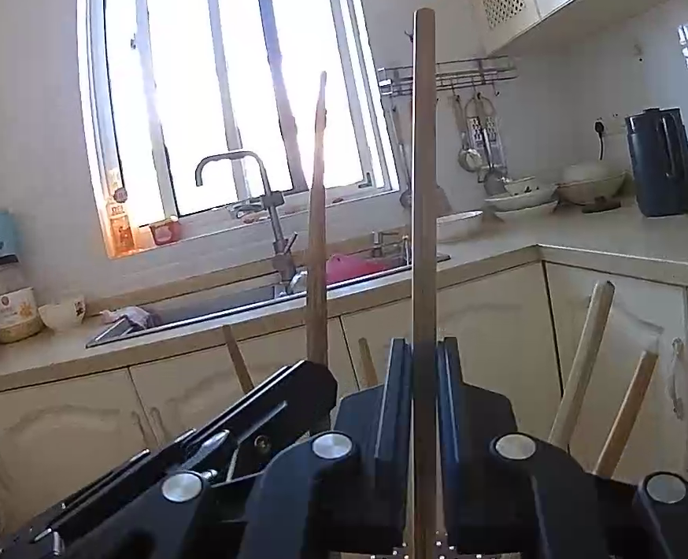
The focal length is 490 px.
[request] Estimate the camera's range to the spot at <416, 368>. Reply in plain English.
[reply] Approximately 11.2cm.
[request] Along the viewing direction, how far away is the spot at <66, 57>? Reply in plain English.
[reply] 123.3cm, roughly.
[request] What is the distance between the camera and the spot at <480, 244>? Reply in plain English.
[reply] Its depth is about 107.9cm.
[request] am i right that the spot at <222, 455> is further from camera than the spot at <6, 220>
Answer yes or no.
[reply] No.
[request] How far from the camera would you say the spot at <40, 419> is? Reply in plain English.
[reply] Roughly 83.2cm.
